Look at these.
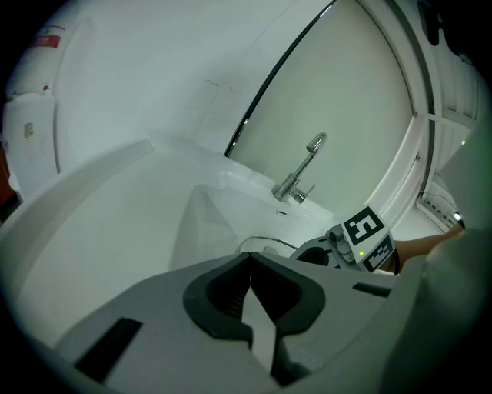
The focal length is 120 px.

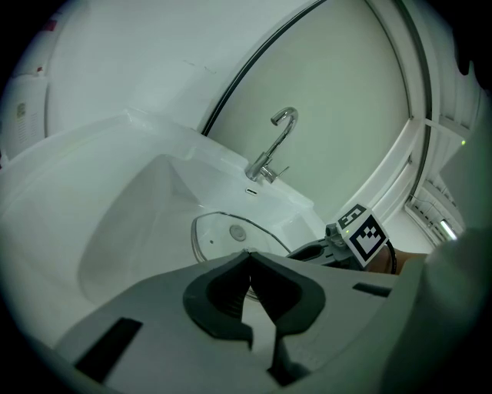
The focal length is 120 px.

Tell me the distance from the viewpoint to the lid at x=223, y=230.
35.9cm.
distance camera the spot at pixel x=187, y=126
32.6cm.
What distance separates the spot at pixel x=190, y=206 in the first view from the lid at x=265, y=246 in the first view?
30.2cm.
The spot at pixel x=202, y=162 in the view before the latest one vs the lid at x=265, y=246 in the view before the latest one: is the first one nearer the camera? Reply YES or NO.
YES.
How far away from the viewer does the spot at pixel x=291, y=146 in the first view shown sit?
53.2cm.
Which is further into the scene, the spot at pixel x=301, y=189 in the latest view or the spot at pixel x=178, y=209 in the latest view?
The spot at pixel x=301, y=189 in the latest view.
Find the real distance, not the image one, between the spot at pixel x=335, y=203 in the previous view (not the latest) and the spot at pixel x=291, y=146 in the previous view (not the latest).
65.5cm.
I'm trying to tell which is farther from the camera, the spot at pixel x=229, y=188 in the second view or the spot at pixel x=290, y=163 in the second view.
The spot at pixel x=290, y=163 in the second view.
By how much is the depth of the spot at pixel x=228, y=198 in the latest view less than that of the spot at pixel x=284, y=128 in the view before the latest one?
8.8cm.
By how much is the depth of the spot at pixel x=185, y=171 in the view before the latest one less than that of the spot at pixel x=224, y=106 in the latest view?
14.8cm.
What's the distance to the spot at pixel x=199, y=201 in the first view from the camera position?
27.2cm.
